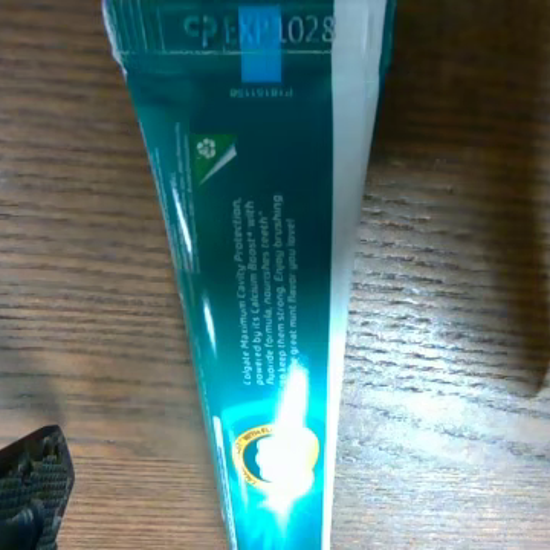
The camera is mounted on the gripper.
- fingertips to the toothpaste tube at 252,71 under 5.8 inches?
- Yes.
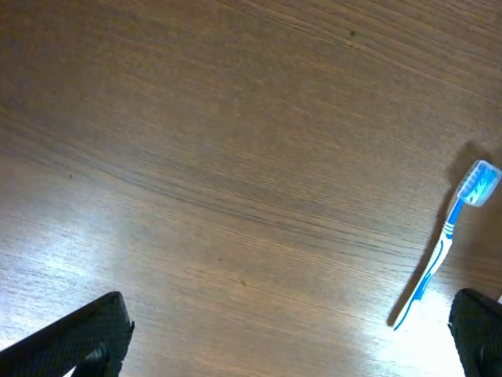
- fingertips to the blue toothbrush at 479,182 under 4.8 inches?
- No.
